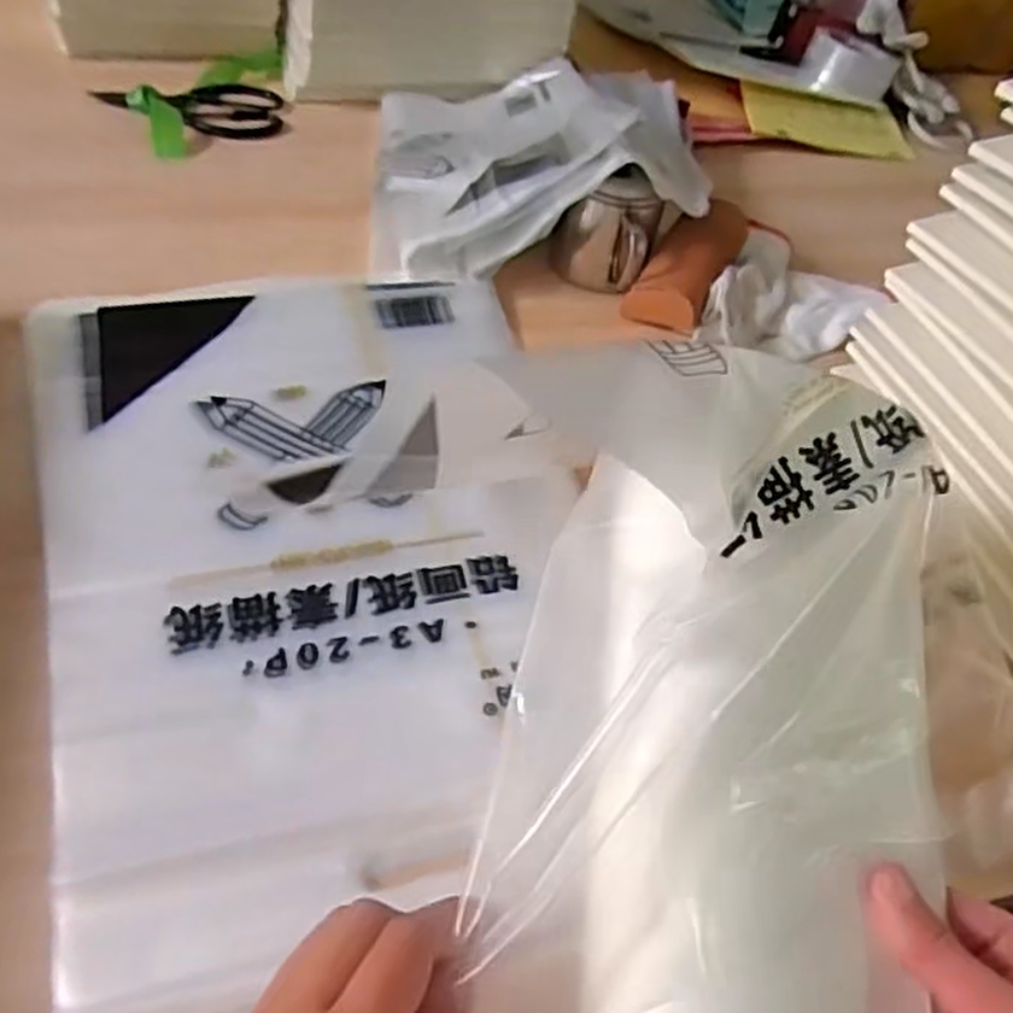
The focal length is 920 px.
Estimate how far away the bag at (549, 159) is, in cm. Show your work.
Edge pixels: (370, 243), (705, 174)
Physical size ≈ 30.6 cm
Size in pixels = √((705 - 370)² + (243 - 174)²) = 342 px
Distance = focal length · physical size / size in pixels = 920 · 30.6 / 342 = 82.3 cm
